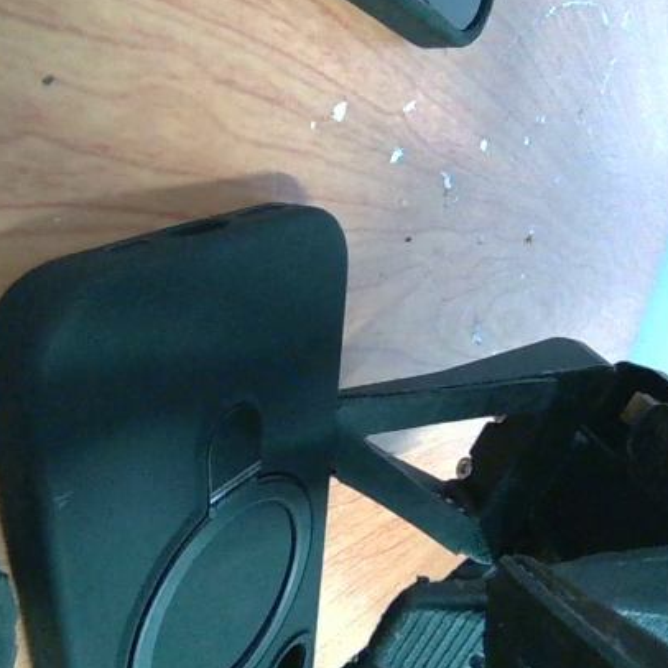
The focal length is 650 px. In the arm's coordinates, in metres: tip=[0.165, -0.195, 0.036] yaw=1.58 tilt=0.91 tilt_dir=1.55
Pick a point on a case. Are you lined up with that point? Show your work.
Case: at (163, 458)
Going straight down, the gripper lands at: (158, 542)
Offset right in the image ≈ 0.003 m
Offset up in the image ≈ 0.016 m
Image right, in the arm's axes = (cos(yaw), sin(yaw)) = (cos(1.58), sin(1.58)) = (-0.009, 1.000)
Image up, in the arm's axes = (-sin(yaw), cos(yaw)) = (-1.000, -0.009)
Move = offset right × image right + offset up × image up = 0.003 × (-0.009, 1.000) + 0.016 × (-1.000, -0.009) = (-0.016, 0.003) m
Target = tip + move = (0.165, -0.195) + (-0.016, 0.003) = (0.149, -0.192) m
Length of the move = √((-0.016)² + 0.003²) = 0.016 m
Lined up (within 0.02 m)? 0.016 < 0.02, so yes
